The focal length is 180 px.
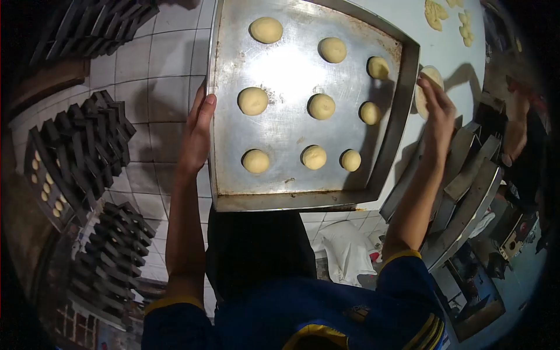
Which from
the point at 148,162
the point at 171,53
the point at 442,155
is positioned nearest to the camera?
the point at 442,155

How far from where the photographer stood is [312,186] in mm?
465

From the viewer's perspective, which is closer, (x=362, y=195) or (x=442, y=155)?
(x=442, y=155)

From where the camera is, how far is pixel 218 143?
0.345 meters

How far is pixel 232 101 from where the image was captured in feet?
1.016

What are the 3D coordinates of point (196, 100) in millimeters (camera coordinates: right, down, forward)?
(-138, -129, 262)

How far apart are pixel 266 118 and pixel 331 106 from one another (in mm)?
133

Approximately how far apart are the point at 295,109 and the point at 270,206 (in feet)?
0.706

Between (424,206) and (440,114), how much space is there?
0.186 metres

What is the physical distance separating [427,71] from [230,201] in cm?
59.2

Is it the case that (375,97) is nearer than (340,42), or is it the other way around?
(340,42)

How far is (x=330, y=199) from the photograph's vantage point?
45.7 cm

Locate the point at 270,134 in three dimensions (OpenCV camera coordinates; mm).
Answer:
(-18, -89, 367)

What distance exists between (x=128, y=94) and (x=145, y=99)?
0.478 feet

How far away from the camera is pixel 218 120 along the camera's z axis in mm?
321

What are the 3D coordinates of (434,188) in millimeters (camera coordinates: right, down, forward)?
(309, 21, 264)

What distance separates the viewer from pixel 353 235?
5.427 ft

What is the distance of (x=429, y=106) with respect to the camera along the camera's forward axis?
22.8cm

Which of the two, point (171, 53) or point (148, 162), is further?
point (148, 162)

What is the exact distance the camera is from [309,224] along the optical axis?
182.7 cm

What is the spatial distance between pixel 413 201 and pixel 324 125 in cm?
25.6

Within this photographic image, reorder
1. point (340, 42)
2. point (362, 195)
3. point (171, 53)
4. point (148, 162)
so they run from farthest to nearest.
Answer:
point (148, 162) → point (171, 53) → point (362, 195) → point (340, 42)

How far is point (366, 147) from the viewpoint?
449 millimetres
